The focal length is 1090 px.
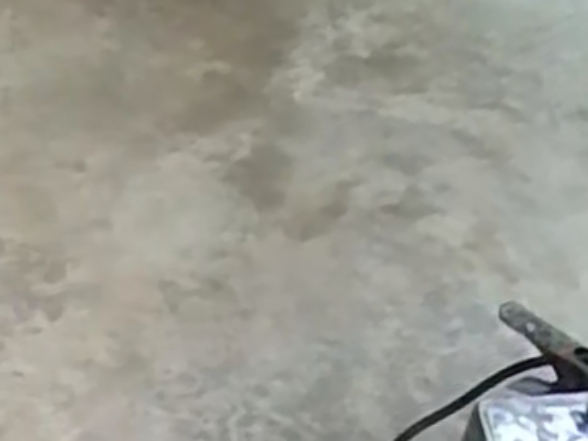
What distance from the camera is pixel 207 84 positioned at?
51.86 inches

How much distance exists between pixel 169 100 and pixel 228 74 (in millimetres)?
87

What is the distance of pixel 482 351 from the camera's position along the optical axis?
3.771 ft

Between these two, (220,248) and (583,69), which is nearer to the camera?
(220,248)

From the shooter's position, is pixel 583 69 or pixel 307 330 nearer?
pixel 307 330

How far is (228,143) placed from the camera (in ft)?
4.176

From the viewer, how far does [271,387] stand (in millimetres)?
1079

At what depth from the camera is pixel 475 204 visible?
1249 millimetres

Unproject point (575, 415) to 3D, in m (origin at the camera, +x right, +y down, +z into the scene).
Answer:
(0.188, 0.130, 0.753)

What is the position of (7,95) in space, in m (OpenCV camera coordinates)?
(-0.340, -0.147, 1.267)

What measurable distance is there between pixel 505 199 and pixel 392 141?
147mm

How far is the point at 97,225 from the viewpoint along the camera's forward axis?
3.889 feet

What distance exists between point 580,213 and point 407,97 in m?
0.256

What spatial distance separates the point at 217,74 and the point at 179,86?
5.3 cm

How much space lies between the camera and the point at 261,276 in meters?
1.163

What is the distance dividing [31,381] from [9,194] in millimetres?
236

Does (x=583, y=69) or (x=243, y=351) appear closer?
(x=243, y=351)

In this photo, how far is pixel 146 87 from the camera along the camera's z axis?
1301 mm

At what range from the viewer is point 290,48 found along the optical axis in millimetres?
1378

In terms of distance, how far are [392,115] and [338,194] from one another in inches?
5.60

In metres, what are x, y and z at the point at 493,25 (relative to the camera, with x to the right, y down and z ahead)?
(0.261, -0.255, 1.423)
